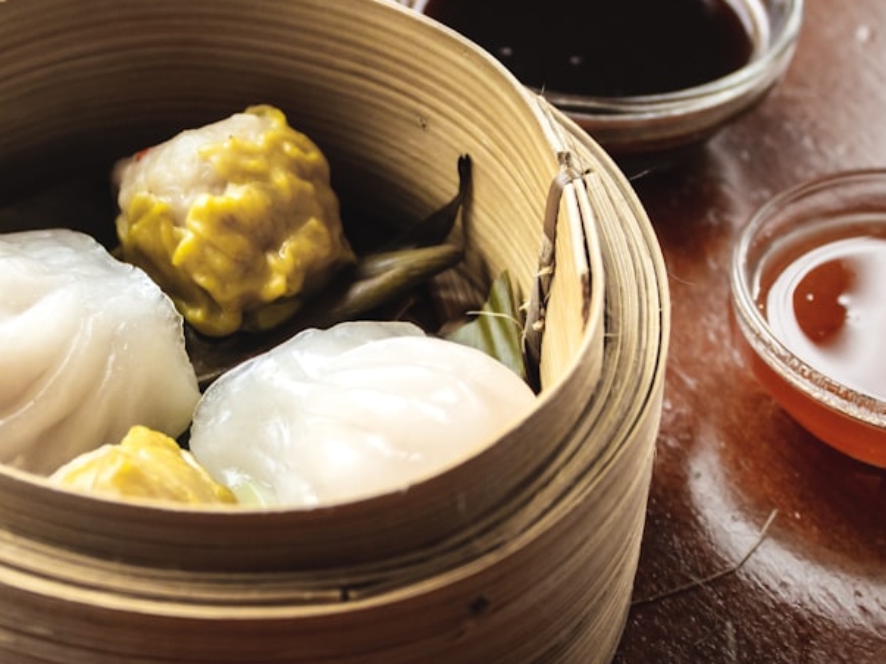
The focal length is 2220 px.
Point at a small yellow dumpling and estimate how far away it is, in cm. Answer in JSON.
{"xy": [232, 219], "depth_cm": 34.8}
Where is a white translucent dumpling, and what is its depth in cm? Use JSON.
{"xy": [16, 341], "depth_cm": 32.6}
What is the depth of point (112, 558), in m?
0.28
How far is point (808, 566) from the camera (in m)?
0.36
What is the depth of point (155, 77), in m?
0.37
